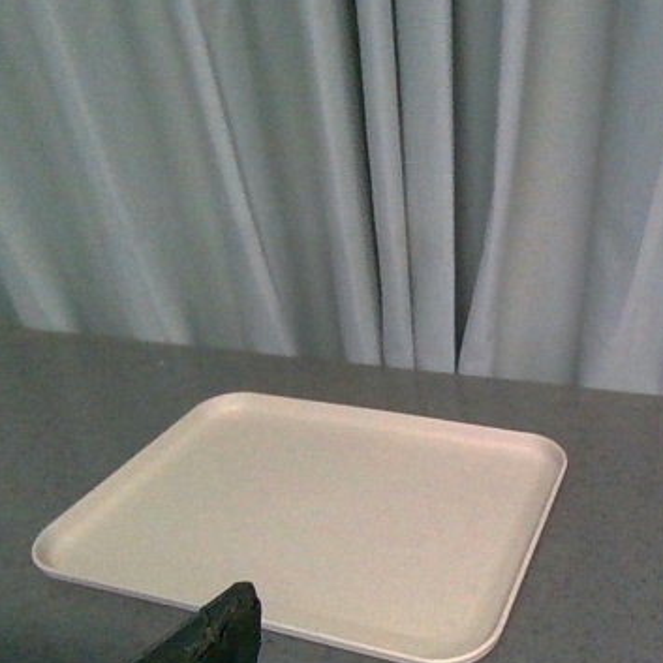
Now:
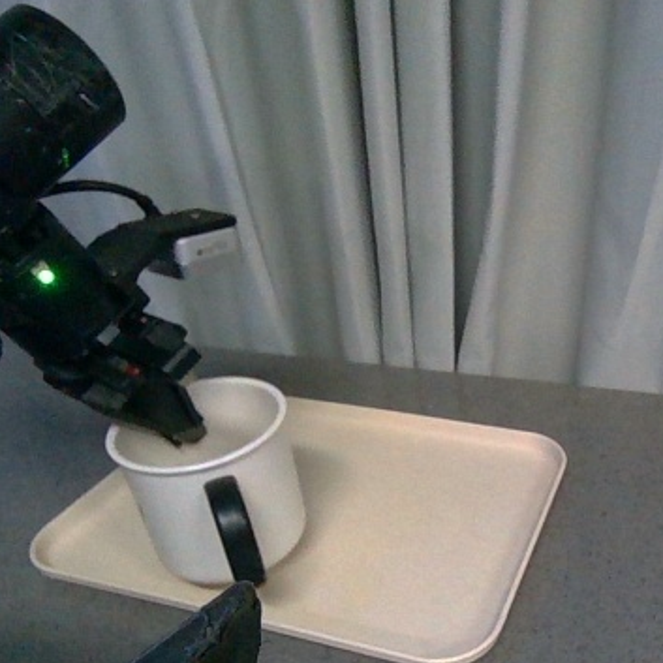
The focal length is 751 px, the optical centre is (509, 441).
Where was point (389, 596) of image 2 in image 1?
[390, 596]
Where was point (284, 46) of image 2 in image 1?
[286, 47]
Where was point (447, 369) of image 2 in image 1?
[448, 370]
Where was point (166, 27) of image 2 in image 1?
[167, 28]
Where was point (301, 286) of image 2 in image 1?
[302, 287]
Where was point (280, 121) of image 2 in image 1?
[282, 122]
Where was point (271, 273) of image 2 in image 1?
[272, 274]
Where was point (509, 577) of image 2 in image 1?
[510, 578]
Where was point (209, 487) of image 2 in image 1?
moved
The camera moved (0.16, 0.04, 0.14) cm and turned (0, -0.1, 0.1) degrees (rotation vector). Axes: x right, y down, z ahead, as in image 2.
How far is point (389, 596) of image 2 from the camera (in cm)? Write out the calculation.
In image 1: (390, 596)
Lens distortion: small
With the camera's turn undone = (390, 596) rotated by (0, 0.1, -0.1) degrees = (392, 596)
Parallax in x = 392 - 389 = 3 px, too small to triangulate
Depth by eye ≈ 43.8 cm
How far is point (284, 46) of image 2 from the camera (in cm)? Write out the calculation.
In image 1: (286, 47)
Lens distortion: small
With the camera's turn undone = (286, 47) rotated by (0, 0.1, -0.1) degrees = (287, 48)
Parallax in x = 287 - 284 = 3 px, too small to triangulate
Depth by eye ≈ 56.3 cm
